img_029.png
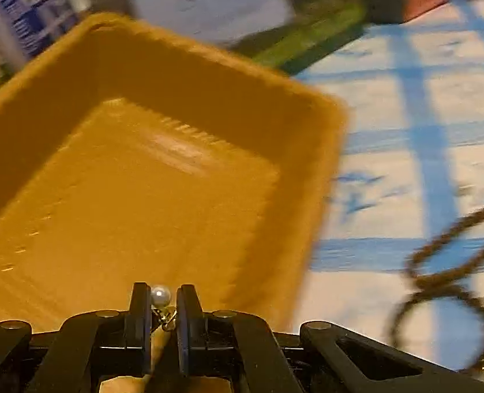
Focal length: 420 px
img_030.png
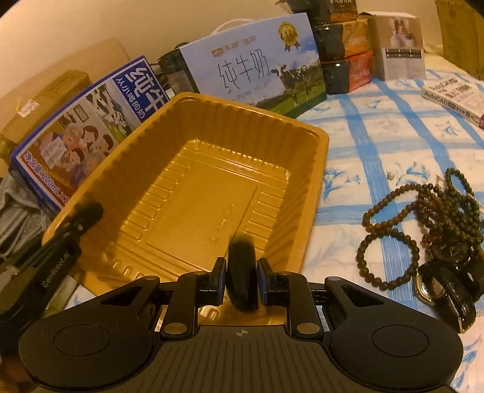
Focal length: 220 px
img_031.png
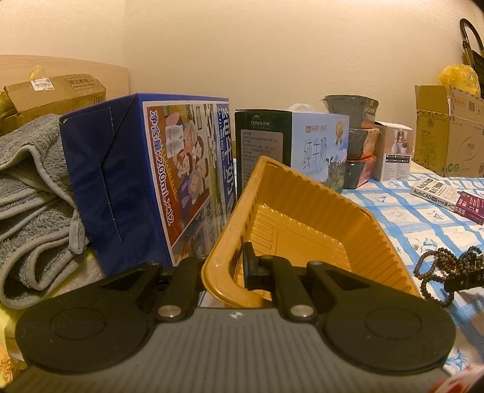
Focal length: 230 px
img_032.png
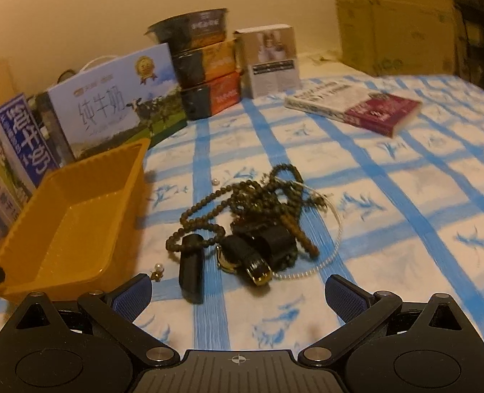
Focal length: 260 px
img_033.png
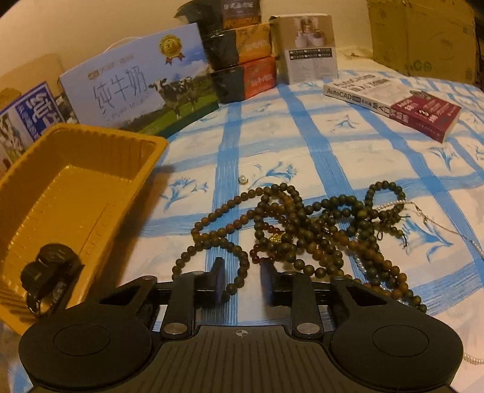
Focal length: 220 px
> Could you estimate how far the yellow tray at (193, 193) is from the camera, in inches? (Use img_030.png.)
10.8 in
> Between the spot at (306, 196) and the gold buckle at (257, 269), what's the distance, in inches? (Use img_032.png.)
5.6 in
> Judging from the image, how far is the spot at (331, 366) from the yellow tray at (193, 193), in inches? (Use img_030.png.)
10.0 in
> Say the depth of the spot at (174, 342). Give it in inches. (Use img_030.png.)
2.0 in
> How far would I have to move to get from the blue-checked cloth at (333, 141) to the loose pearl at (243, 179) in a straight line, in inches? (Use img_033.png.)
5.2 in
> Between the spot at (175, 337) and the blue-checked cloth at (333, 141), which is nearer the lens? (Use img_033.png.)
the spot at (175, 337)
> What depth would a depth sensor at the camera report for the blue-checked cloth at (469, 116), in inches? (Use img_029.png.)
13.1 in
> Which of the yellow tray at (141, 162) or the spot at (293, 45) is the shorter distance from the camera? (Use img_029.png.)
the yellow tray at (141, 162)
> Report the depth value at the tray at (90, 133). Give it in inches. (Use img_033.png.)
10.2 in
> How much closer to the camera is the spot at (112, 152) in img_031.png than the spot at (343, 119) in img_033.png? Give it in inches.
6.7 in
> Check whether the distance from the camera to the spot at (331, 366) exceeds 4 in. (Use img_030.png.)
no
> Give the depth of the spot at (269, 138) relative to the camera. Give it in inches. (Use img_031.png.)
14.2 in
